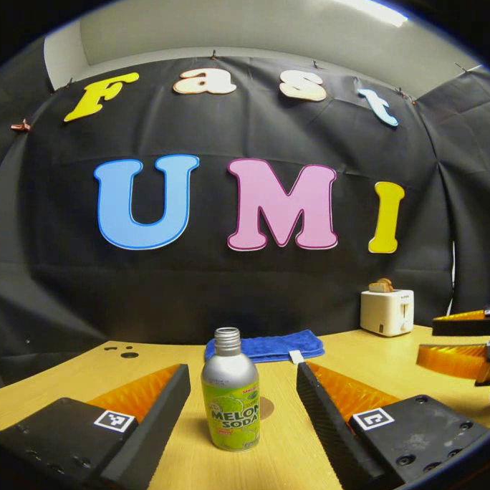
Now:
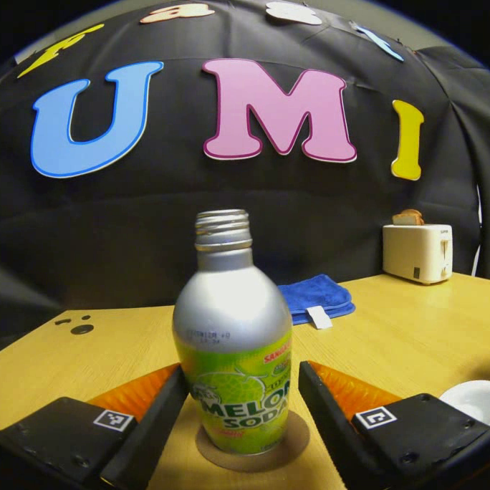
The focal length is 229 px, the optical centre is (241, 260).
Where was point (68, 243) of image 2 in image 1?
[121, 296]
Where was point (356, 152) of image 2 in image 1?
[337, 239]
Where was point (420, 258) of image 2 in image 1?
[384, 317]
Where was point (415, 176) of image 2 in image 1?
[391, 249]
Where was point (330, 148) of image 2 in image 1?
[317, 238]
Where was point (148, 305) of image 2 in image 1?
[181, 346]
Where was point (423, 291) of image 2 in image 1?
[385, 342]
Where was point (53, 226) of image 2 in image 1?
[108, 281]
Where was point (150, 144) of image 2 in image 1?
[190, 232]
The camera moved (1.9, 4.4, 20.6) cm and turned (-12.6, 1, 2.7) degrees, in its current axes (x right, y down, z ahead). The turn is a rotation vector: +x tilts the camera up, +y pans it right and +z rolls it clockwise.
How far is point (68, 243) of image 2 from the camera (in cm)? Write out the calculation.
Same point in image 1: (121, 296)
Lens distortion: too large to triangulate
Depth ≈ 38.7 cm
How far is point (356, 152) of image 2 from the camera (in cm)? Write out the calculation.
Same point in image 1: (337, 239)
Lens distortion: too large to triangulate
Depth ≈ 41.0 cm
